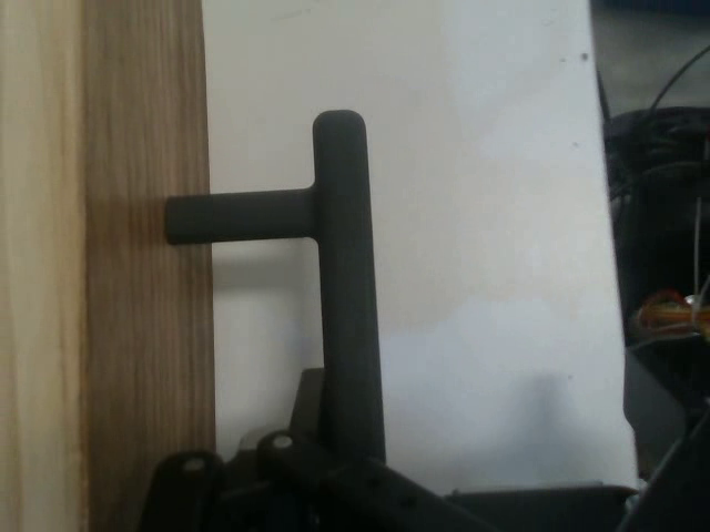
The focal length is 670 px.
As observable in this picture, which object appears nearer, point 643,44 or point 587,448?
point 587,448

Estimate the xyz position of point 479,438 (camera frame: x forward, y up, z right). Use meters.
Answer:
(0.240, -0.062, 0.044)

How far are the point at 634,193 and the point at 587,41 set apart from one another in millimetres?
397

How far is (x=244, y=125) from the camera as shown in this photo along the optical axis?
0.258 metres

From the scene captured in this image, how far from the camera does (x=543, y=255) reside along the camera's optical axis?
0.249 meters

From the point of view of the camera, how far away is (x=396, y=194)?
25.4 cm

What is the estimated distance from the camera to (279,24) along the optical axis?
0.263 meters

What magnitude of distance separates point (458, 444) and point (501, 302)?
54mm

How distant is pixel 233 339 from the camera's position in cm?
24.7

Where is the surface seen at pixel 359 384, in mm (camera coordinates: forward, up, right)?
(154, -27, 1)

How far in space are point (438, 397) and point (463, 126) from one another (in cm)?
10.3

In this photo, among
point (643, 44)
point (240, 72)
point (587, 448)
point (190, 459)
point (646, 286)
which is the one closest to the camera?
point (190, 459)

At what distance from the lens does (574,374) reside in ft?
0.795

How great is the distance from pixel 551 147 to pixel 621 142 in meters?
0.439

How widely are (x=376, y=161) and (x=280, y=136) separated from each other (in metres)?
0.038

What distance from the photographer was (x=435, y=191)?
254 mm

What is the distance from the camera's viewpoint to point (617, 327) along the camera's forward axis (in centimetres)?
24.5

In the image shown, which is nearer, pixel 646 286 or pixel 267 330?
pixel 267 330

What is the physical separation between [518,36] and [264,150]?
0.108m

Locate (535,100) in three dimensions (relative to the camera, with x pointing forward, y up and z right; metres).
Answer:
(0.258, 0.063, 0.069)

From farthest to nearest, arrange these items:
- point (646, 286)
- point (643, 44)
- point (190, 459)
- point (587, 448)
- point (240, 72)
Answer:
point (643, 44)
point (646, 286)
point (240, 72)
point (587, 448)
point (190, 459)

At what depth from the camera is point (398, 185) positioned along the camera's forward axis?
25.5 cm

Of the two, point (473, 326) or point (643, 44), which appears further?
point (643, 44)
